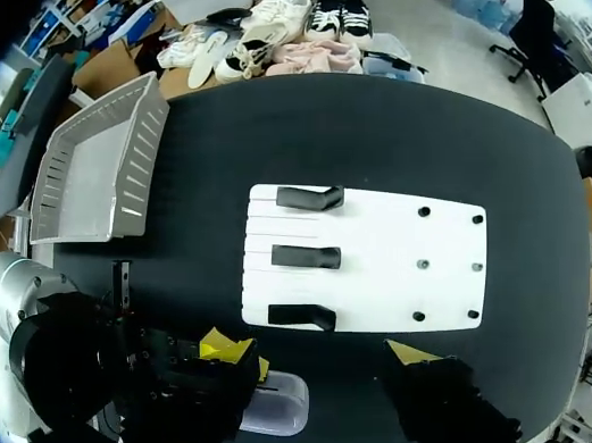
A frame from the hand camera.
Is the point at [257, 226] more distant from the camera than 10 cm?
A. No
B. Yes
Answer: B. Yes
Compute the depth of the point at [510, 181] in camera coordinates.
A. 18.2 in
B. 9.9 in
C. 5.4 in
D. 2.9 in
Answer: B. 9.9 in
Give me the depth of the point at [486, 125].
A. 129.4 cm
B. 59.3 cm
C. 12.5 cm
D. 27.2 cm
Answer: D. 27.2 cm
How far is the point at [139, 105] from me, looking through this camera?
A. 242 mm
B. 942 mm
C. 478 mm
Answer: A. 242 mm
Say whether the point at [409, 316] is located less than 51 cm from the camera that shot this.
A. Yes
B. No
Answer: A. Yes
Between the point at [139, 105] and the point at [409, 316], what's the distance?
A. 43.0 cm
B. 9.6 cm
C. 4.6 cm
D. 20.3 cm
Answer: A. 43.0 cm
